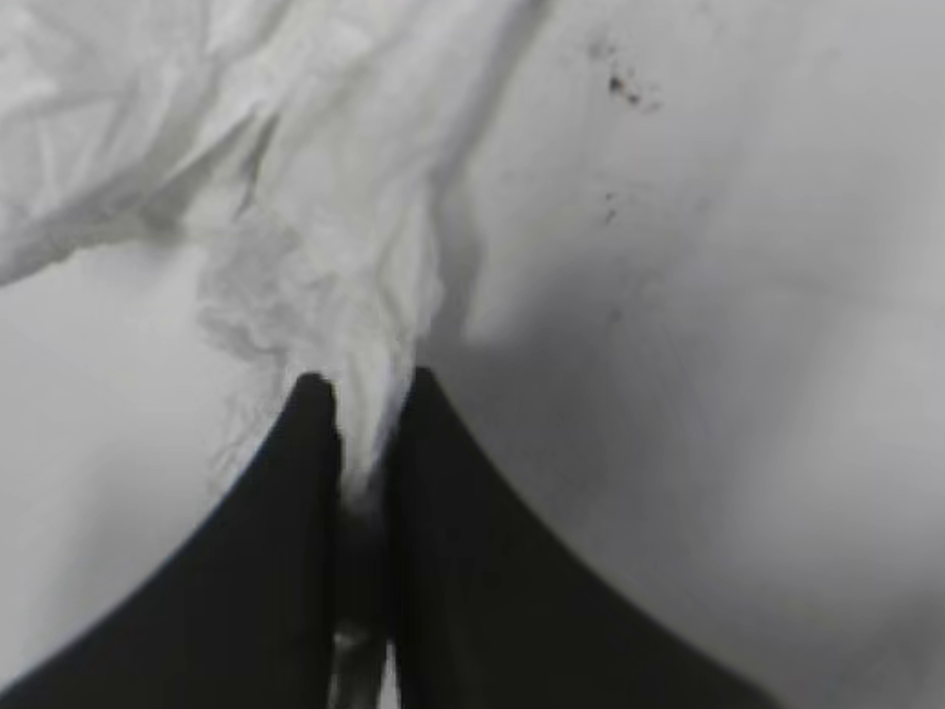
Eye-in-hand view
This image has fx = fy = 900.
Left or right: where is the waste paper at x=262, y=109 relative to the jaws?
Answer:
left
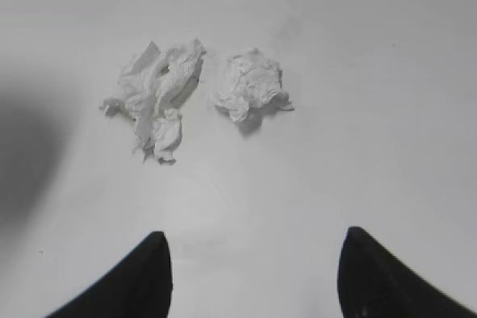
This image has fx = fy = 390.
Left or right: where is the larger at x=157, y=92 relative to the jaws?
Answer:
left
